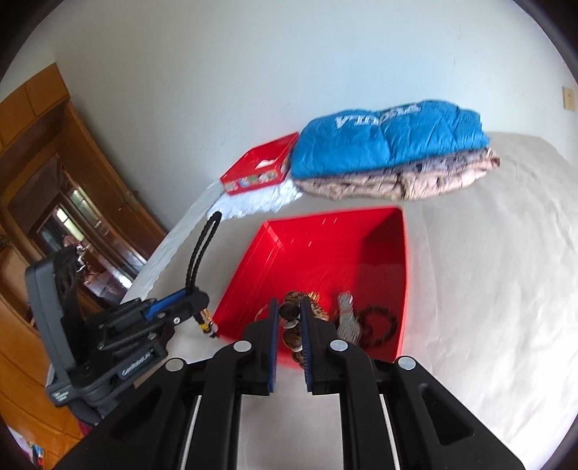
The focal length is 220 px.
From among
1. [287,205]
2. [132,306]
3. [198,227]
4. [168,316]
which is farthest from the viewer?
[198,227]

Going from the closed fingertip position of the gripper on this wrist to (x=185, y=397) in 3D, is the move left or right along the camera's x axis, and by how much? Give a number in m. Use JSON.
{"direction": "left", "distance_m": 0.035}

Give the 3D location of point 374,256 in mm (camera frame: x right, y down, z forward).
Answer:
(137, 15, 336)

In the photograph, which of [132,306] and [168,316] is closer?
[168,316]

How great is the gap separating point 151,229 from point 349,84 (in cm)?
159.7

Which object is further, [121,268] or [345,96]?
[121,268]

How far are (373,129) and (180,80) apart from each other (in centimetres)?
80.7

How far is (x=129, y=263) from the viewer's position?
314.2 cm

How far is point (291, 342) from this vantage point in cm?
12.9

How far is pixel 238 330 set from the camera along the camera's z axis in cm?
33.7

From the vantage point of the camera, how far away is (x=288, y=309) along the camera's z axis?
5.01 inches

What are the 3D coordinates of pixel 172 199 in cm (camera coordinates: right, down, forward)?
(-76.3, -31.2, 128.8)

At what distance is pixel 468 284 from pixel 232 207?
1.999 ft

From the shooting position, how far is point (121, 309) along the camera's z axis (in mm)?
165

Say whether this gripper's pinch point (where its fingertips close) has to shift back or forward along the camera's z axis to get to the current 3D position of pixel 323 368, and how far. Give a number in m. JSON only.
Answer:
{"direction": "back", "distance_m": 0.061}

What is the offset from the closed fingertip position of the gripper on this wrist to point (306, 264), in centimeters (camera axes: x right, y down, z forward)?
(3.0, -0.5, 26.1)

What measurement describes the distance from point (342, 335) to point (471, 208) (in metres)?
0.32

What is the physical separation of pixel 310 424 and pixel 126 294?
0.77 metres

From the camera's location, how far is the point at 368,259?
1.106 ft

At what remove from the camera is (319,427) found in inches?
7.64

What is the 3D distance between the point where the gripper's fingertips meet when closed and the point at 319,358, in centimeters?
5.8

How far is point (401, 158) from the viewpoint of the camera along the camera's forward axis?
37.6 centimetres

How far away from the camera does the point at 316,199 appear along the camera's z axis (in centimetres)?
51.9

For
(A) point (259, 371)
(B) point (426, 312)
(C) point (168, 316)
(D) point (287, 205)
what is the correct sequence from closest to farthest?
(A) point (259, 371)
(C) point (168, 316)
(B) point (426, 312)
(D) point (287, 205)

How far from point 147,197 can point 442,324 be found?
1.76 metres

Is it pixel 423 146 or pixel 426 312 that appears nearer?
pixel 426 312

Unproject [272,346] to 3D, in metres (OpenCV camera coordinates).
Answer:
(-0.006, 0.038, 0.079)
